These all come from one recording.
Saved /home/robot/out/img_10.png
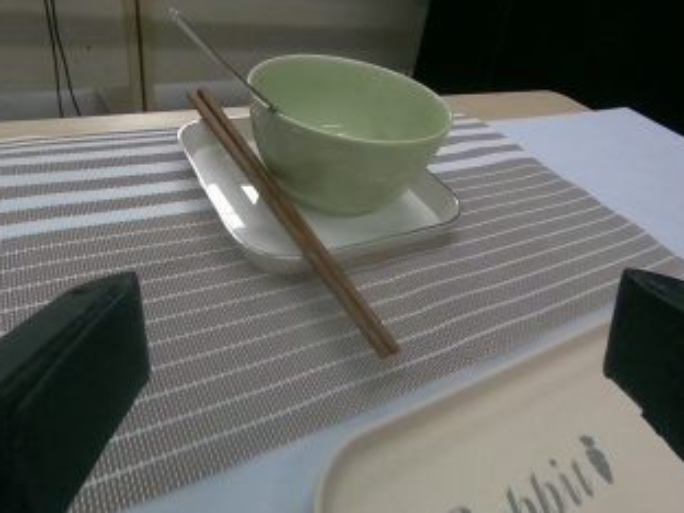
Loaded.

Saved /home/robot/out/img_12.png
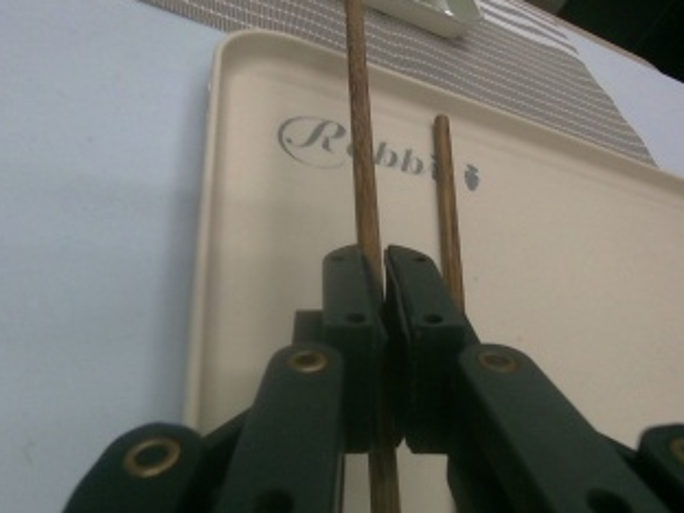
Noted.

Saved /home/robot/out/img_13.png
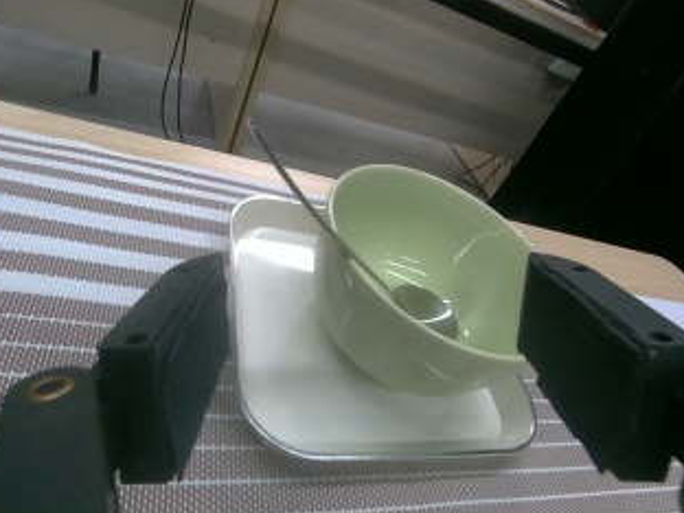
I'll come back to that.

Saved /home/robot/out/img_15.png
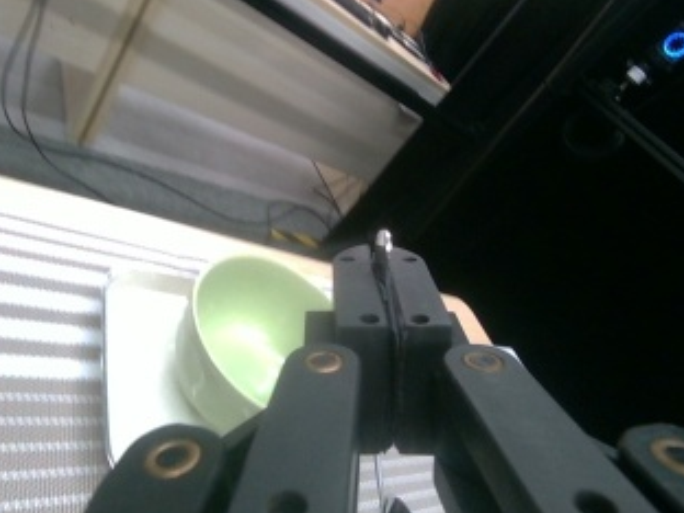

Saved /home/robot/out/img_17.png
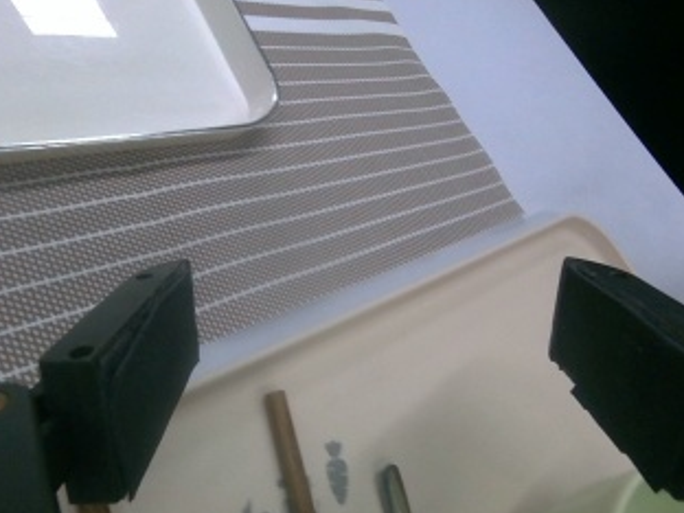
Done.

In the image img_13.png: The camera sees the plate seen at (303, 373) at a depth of 21.5 centimetres.
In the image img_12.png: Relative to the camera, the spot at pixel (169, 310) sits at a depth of 12.5 centimetres.
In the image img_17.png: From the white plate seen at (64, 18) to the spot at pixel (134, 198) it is 9.1 centimetres.
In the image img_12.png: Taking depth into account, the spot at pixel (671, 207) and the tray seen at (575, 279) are 15.5 centimetres apart.
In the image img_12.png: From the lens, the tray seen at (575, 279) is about 21.7 centimetres away.
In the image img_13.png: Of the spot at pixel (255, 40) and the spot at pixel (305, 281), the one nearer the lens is the spot at pixel (305, 281).
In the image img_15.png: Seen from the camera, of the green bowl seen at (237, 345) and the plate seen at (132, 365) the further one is the green bowl.
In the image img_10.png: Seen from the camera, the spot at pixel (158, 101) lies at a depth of 153.0 centimetres.
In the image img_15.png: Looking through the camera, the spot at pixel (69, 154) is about 134.3 centimetres away.
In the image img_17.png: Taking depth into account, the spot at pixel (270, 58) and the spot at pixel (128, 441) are 23.1 centimetres apart.
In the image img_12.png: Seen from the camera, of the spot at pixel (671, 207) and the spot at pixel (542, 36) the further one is the spot at pixel (542, 36).
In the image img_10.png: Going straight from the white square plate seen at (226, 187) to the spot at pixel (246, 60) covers 137.3 centimetres.
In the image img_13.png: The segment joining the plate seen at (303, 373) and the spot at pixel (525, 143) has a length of 190.3 centimetres.
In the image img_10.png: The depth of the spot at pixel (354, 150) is 23.7 centimetres.
